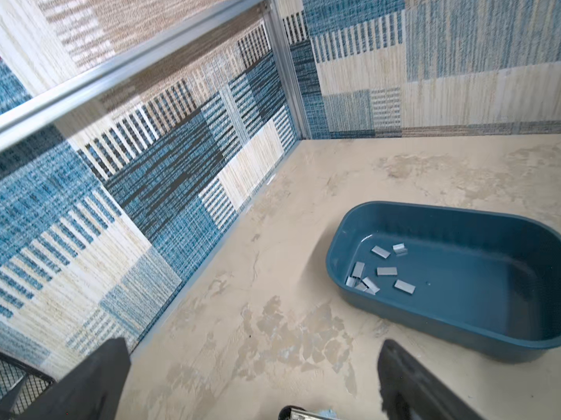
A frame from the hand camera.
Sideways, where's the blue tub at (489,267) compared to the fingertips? Right 12.9 in.
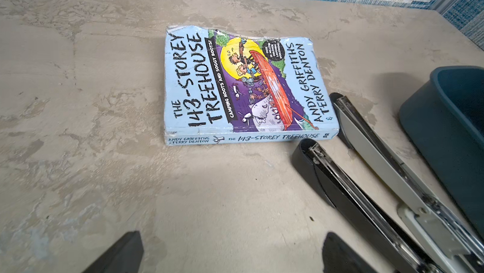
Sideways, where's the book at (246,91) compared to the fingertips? Right 0.8 in.
